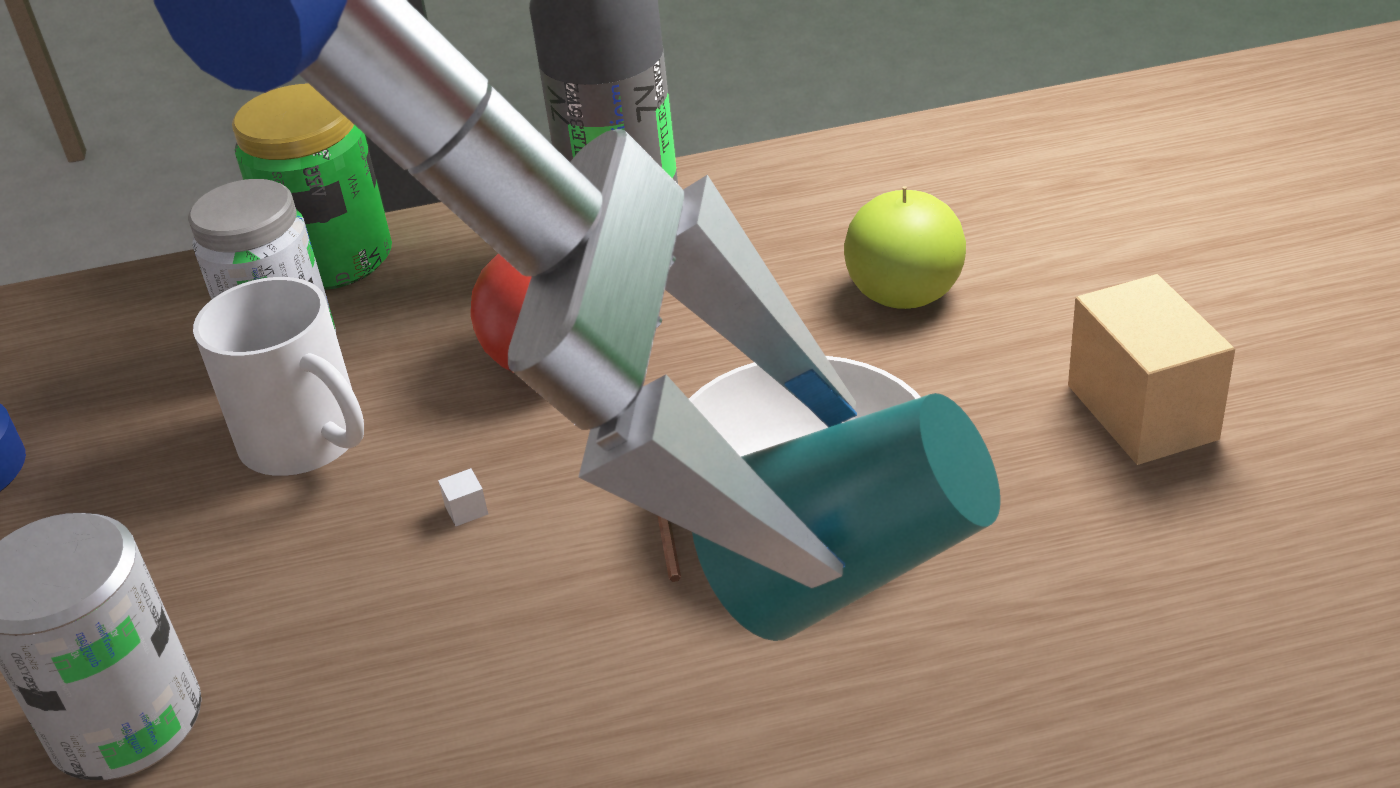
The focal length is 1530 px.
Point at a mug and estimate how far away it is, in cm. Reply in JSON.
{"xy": [282, 379], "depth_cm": 84.0}
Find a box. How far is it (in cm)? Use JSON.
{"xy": [1149, 368], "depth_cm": 78.9}
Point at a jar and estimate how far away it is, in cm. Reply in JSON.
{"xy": [318, 177], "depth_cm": 96.8}
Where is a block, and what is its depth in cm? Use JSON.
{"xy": [463, 497], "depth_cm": 82.6}
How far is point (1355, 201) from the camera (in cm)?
100.2
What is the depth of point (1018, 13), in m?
3.137
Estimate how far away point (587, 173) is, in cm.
56.9
